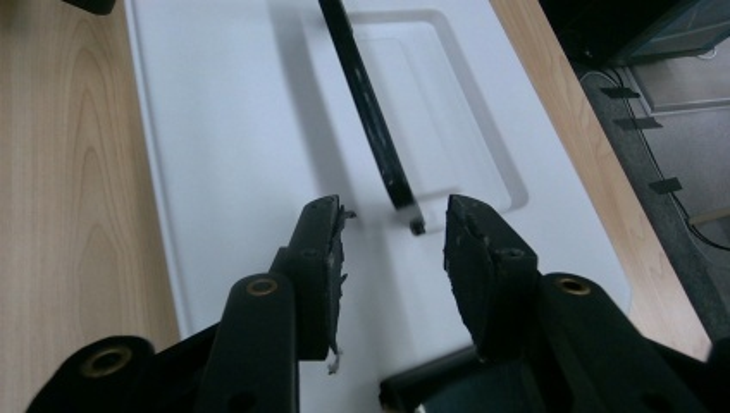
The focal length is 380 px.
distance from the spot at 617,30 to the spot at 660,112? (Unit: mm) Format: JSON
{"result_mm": 414}
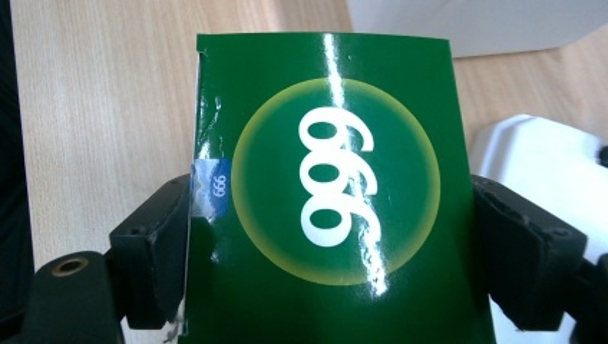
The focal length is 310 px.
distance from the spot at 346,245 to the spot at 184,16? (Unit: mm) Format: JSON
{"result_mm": 191}
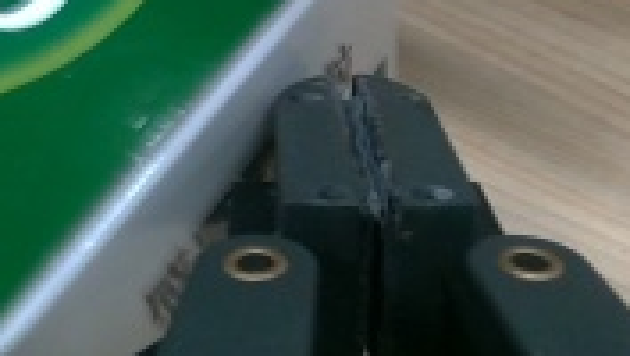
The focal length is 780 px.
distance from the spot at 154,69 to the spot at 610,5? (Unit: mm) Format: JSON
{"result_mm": 137}
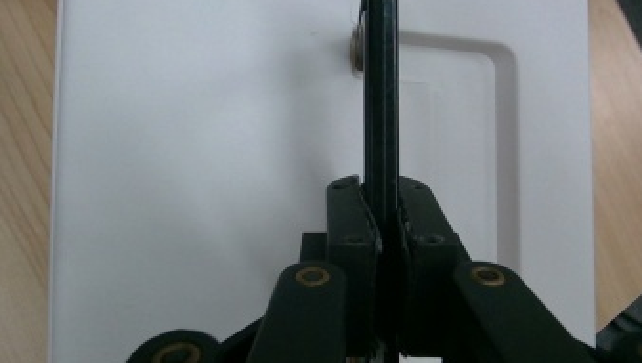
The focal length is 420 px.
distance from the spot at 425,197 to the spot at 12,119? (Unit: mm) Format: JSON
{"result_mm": 217}
